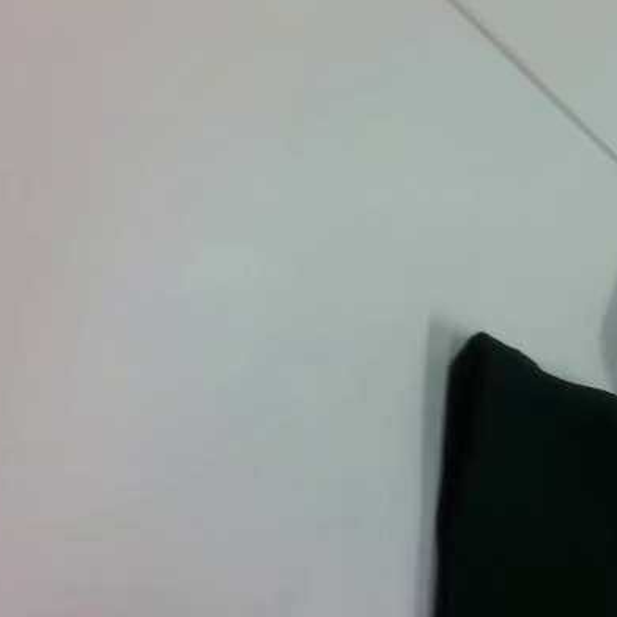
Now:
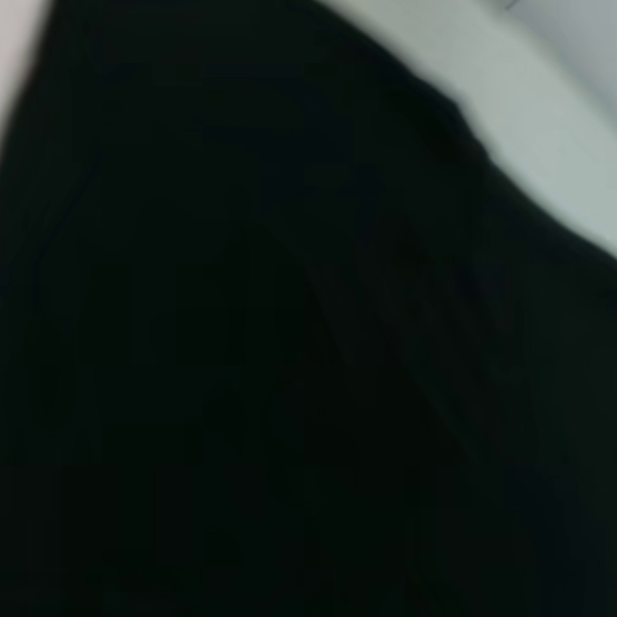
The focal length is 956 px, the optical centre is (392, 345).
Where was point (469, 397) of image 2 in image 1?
out of view
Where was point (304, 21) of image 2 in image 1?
out of view
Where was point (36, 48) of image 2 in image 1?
out of view
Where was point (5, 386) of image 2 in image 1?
out of view
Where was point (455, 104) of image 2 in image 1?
out of view
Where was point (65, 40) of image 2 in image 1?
out of view
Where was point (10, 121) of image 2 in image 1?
out of view
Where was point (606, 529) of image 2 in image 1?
out of view
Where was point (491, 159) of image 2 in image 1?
out of view
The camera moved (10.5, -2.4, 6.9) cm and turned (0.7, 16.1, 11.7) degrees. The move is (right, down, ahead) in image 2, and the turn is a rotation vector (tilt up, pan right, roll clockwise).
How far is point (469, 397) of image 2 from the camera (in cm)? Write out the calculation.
Match in image 1: out of view, so can't triangulate
Depth by eye ≈ 45.4 cm
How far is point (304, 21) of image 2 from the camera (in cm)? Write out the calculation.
Match in image 1: out of view, so can't triangulate
Depth by eye ≈ 52.9 cm
